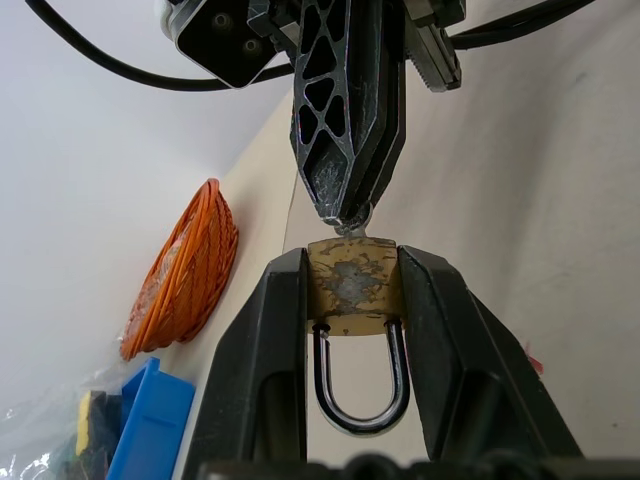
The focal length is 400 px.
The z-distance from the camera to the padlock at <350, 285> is 89mm.
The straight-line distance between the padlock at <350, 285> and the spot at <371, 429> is 30mm.
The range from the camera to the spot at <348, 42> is 99mm.
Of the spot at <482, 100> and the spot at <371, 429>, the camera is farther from the spot at <482, 100>.
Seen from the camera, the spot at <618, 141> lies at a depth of 146mm.
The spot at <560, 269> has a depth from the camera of 143mm.
